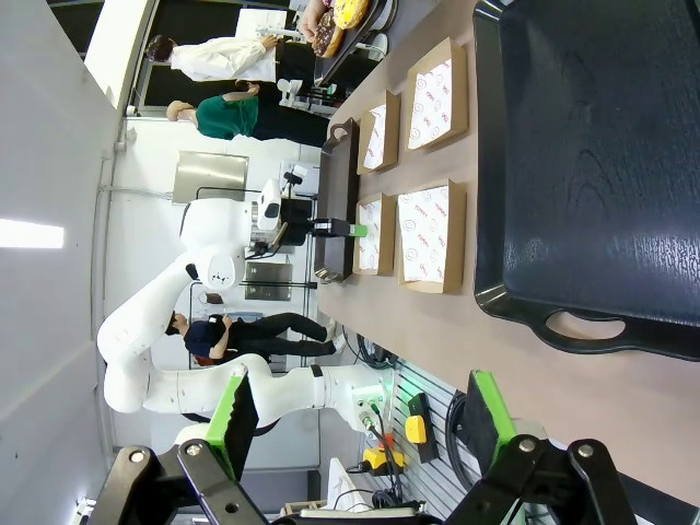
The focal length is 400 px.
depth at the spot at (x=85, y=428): 9.6 feet
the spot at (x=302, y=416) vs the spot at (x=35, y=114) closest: the spot at (x=35, y=114)
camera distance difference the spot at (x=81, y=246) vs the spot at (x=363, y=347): 6.3 feet
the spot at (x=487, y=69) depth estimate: 1.3 feet
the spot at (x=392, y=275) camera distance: 2.3 feet
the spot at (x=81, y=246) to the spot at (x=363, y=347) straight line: 10.4 feet
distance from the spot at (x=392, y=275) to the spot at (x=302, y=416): 13.6 feet
